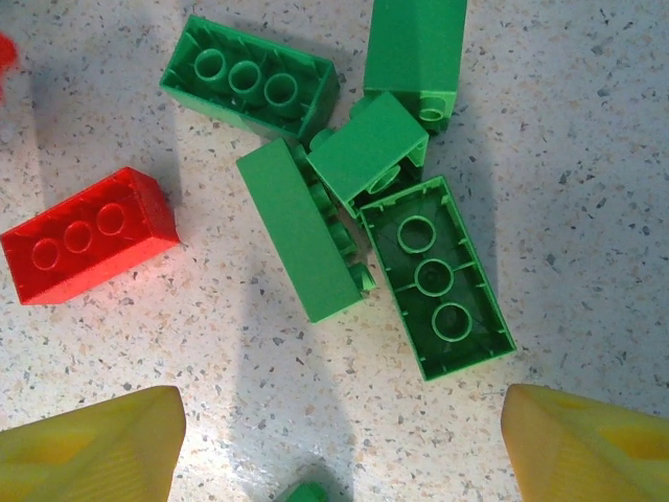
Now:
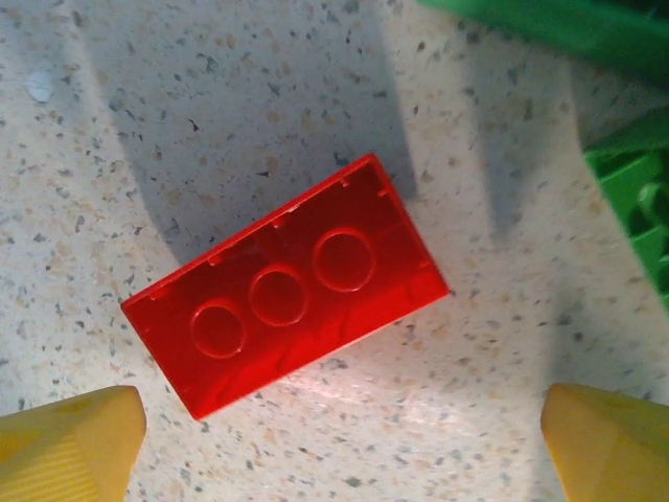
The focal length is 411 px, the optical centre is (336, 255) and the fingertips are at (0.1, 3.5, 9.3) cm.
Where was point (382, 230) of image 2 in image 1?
[129, 204]
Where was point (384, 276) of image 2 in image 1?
[127, 228]
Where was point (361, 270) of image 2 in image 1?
[118, 225]
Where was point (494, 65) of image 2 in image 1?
[225, 138]
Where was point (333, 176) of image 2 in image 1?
[109, 176]
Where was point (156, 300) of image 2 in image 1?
[18, 235]
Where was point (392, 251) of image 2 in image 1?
[134, 216]
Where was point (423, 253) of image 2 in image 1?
[144, 216]
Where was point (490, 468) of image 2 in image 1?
[209, 380]
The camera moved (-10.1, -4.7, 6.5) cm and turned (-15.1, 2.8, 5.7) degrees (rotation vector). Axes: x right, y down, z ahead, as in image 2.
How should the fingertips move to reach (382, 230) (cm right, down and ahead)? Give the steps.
Same point in image 1: (129, 204)
Lens distortion: small
Corrected for the turn = (129, 204) rotated by (15.1, -2.8, -5.7) degrees = (78, 109)
Parallax in x = 78 - 382 = -304 px
Pixels from centre = 78 - 336 = -258 px
Depth = (focal length * move right - pixels from centre * move ahead) / parallax = (411 * (-10.1) - (-258) * 6.5) / (-304) = (-4151.1 - (-1677)) / (-304) = -2474.1 / (-304) = 8.1 cm
Right of the camera = (x - centre x) * depth / focal length = (382 - 336) * 8.1 / 411 = 0.9 cm
Down from the camera = (y - centre y) * depth / focal length = (230 - 255) * 8.1 / 411 = -0.5 cm
Offset = (right, down, depth) - fingertips = (0.9, -0.5, 8.1) - (0.1, 3.5, 9.3) = (0.8, -4.0, -1.2) cm
Between the fingers? no
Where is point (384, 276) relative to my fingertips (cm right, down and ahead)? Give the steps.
Same point in image 1: (127, 228)
Lens distortion: small
Corrected for the turn = (127, 228) rotated by (15.1, -2.8, -5.7) degrees = (83, 137)
Parallax in x = 83 - 384 = -301 px
Pixels from centre = 83 - 336 = -253 px
Depth = (focal length * move right - pixels from centre * move ahead) / parallax = (411 * (-10.1) - (-253) * 6.5) / (-301) = (-4151.1 - (-1644.5)) / (-301) = -2506.6 / (-301) = 8.3 cm
Right of the camera = (x - centre x) * depth / focal length = (384 - 336) * 8.3 / 411 = 1.0 cm
Down from the camera = (y - centre y) * depth / focal length = (276 - 255) * 8.3 / 411 = 0.4 cm
Offset = (right, down, depth) - fingertips = (1.0, 0.4, 8.3) - (0.1, 3.5, 9.3) = (0.9, -3.1, -1.0) cm
Between the fingers? no
